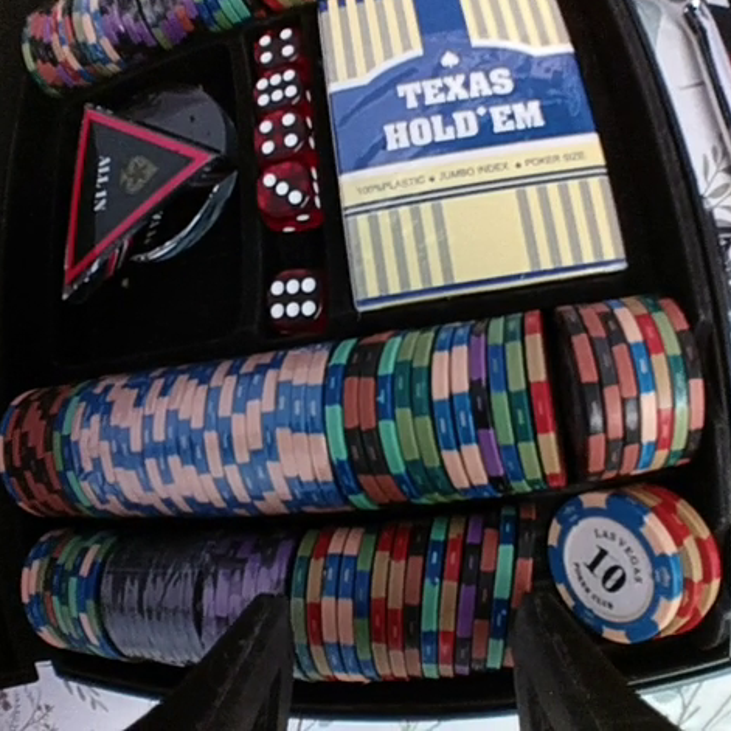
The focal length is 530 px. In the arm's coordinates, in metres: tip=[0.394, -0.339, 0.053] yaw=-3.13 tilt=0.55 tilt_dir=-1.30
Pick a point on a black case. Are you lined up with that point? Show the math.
Black case: pixel (194, 308)
Where the gripper would land: (410, 605)
Error right in the picture ≈ -0.069 m
Error up in the picture ≈ 0.070 m
Picture right, in the arm's axes = (cos(yaw), sin(yaw)) = (cos(-3.13), sin(-3.13)) = (-1.000, -0.012)
Picture up, in the arm's axes = (-sin(yaw), cos(yaw)) = (0.012, -1.000)
Move = error right * picture right + error up * picture up = -0.069 * (-1.000, -0.012) + 0.070 * (0.012, -1.000) = (0.070, -0.069) m
Target = tip + move = (0.394, -0.339) + (0.070, -0.069) = (0.464, -0.408) m
Length of the move = sqrt(0.070^2 + (-0.069)^2) = 0.098 m
Lined up (within 0.02 m)? 0.098 >= 0.02, so no
